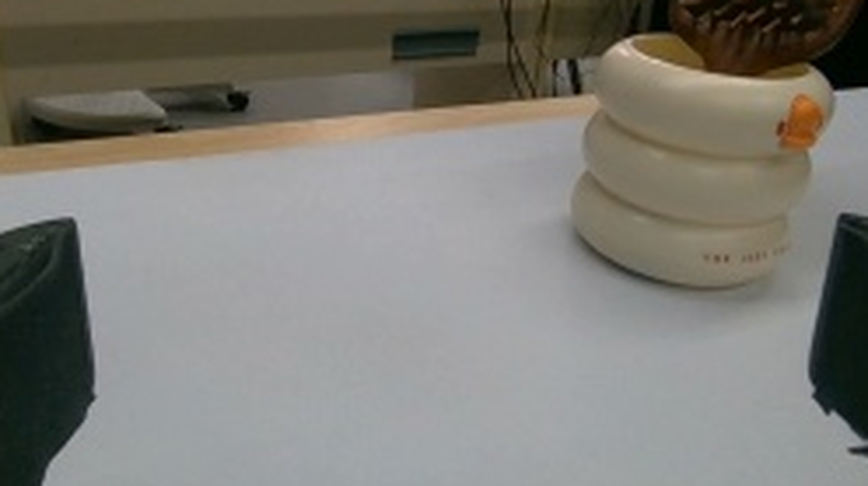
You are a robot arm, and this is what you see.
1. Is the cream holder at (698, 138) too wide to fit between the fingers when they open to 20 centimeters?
No.
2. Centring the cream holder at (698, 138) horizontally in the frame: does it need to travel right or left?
Left.
